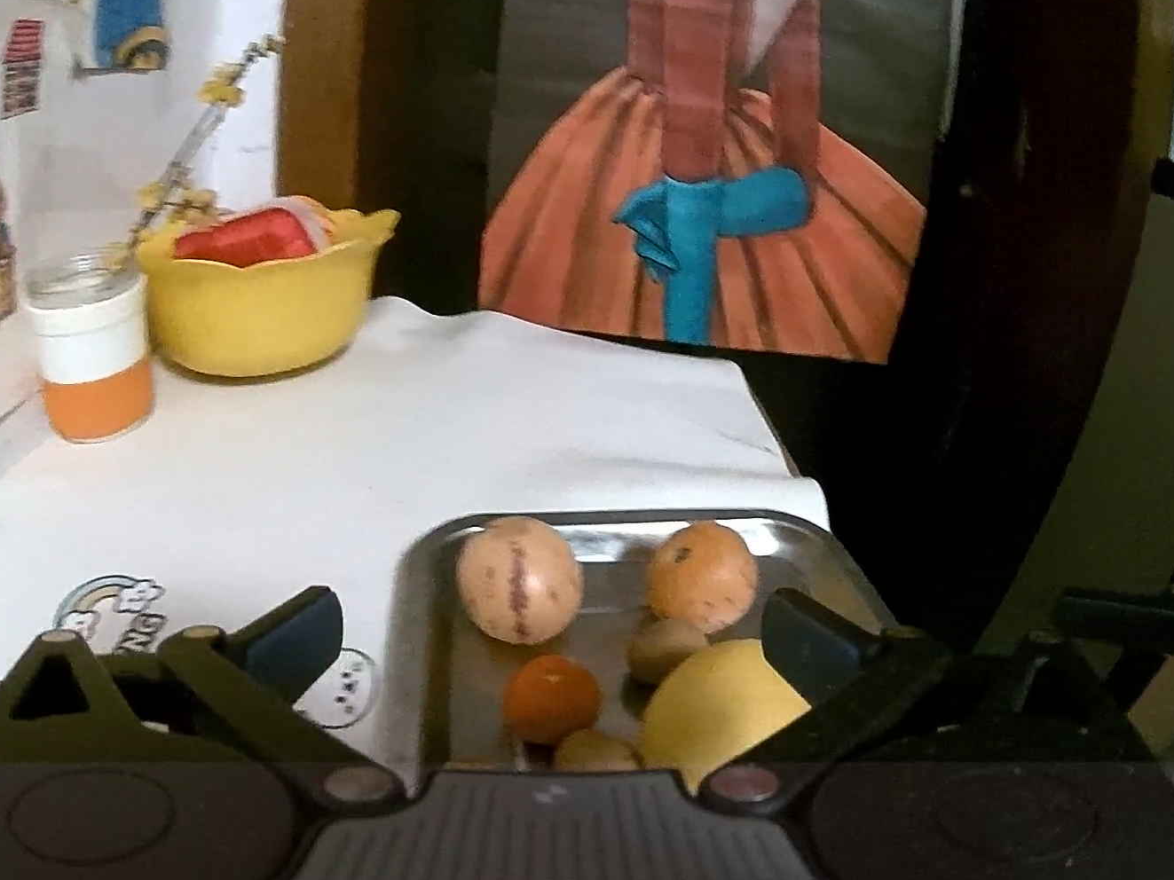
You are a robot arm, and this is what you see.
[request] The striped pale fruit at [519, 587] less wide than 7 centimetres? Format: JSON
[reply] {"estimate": true}
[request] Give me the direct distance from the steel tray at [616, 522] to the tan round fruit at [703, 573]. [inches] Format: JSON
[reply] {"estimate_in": 2.8}
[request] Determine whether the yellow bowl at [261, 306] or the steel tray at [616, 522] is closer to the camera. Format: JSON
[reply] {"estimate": "steel tray"}
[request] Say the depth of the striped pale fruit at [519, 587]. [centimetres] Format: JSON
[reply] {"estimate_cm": 23.8}
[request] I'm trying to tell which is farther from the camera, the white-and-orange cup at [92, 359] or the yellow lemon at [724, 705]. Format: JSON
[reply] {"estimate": "white-and-orange cup"}
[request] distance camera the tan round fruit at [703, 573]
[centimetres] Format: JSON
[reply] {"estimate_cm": 24.7}
